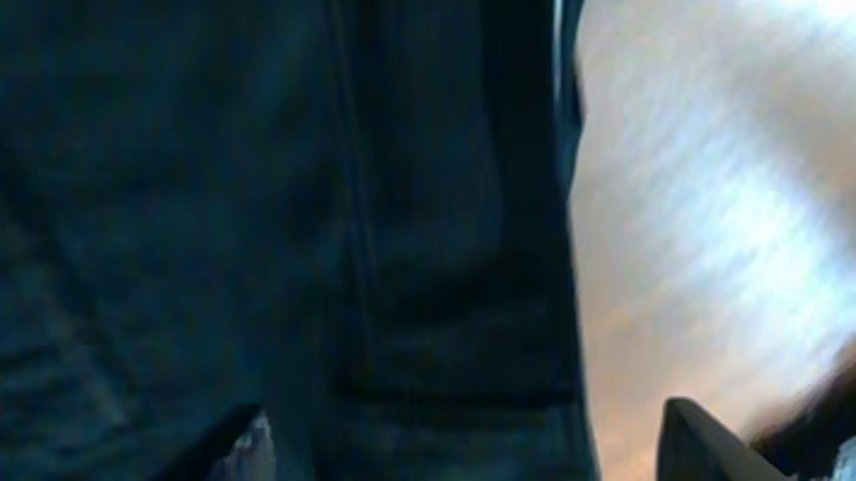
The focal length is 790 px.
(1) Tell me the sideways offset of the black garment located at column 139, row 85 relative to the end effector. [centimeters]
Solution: Roughly 6.7 cm left for the black garment located at column 139, row 85.
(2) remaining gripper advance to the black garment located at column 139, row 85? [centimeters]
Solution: 7.9 cm.
